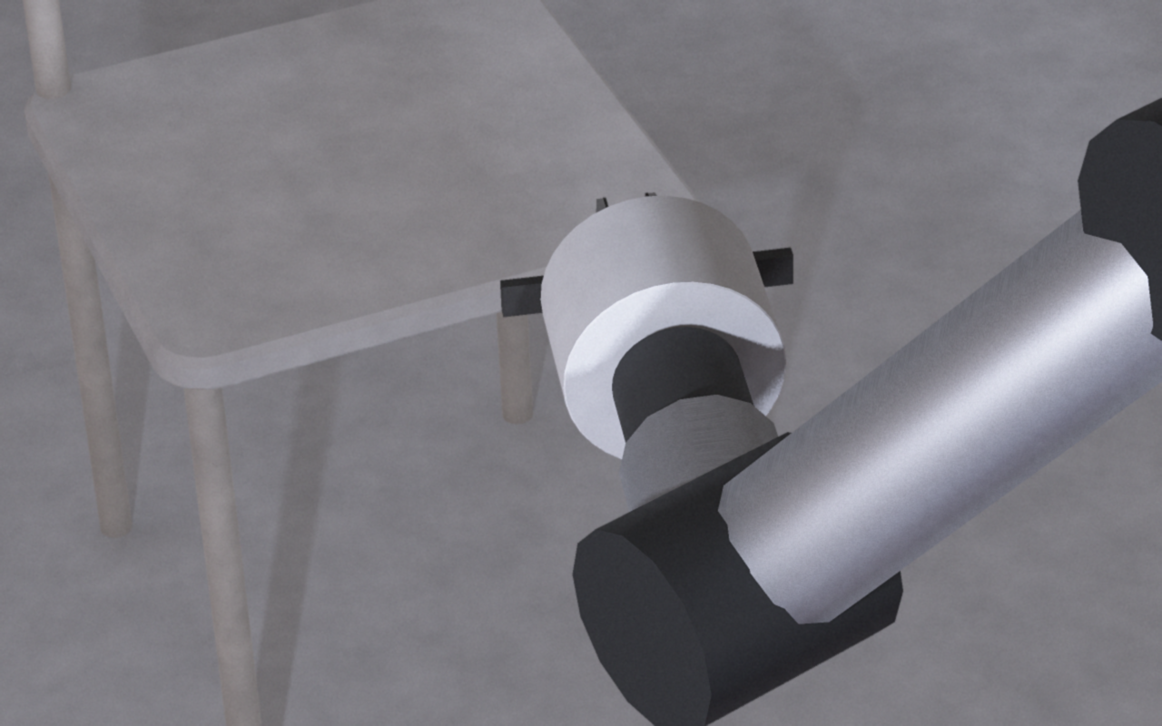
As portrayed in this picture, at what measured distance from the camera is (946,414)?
1205mm

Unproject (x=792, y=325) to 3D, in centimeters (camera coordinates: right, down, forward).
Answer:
(19.7, -3.5, 348.9)

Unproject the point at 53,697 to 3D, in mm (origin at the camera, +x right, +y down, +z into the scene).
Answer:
(-440, 279, 3115)

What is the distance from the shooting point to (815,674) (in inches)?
122.25

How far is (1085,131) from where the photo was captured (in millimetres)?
3727

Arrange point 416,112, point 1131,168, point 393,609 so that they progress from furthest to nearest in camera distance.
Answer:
1. point 393,609
2. point 416,112
3. point 1131,168

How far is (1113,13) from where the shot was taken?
389.8 centimetres

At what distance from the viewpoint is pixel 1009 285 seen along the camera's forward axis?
1191 mm

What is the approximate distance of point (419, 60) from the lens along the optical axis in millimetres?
3024

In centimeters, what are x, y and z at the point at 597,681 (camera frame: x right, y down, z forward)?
(1.4, 26.5, 310.7)

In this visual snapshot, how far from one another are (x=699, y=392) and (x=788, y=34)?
256.6 cm

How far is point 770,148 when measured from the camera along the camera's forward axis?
372.2cm

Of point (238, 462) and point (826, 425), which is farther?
point (238, 462)

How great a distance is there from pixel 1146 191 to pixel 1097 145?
22 mm

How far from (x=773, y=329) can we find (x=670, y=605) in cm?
17.3

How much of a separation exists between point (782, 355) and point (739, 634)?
17.5 cm

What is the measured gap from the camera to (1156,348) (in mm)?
1168

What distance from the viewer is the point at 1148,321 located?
45.68 inches

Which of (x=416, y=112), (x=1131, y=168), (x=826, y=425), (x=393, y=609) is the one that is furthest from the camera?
(x=393, y=609)

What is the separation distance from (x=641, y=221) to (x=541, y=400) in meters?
2.00

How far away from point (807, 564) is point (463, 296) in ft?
5.04

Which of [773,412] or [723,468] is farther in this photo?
[773,412]
